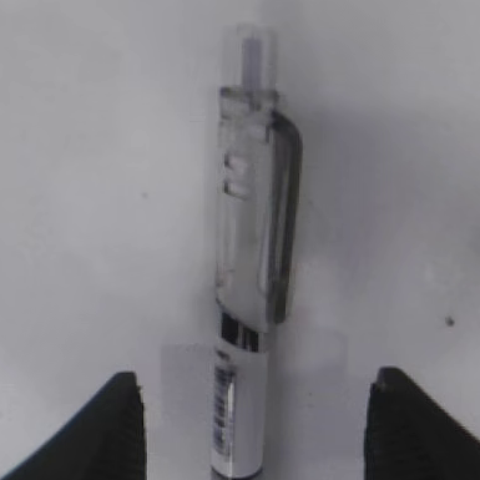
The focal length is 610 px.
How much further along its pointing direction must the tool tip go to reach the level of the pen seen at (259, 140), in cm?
1.1 cm
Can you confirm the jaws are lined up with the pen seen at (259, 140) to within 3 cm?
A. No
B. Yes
A. No
